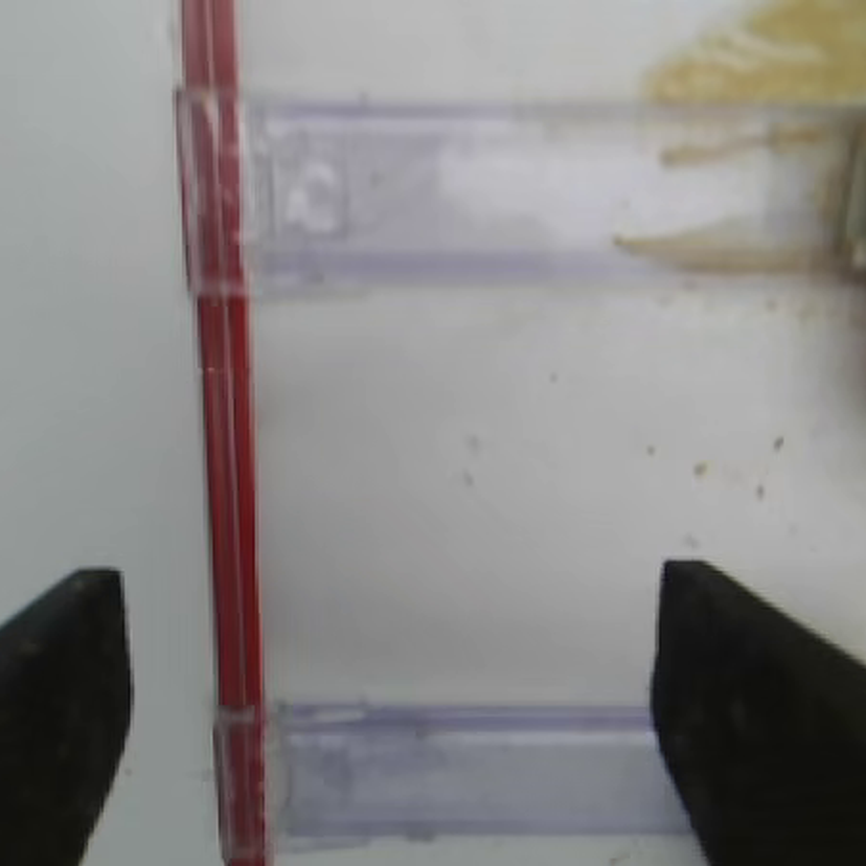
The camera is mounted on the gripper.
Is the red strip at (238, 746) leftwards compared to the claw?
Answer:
Yep.
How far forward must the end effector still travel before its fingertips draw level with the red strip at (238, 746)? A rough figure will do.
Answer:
9 cm.
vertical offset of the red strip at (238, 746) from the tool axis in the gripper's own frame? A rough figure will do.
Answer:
9 cm down.
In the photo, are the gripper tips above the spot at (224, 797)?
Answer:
Yep.
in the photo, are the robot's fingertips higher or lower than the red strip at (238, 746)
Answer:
Higher.
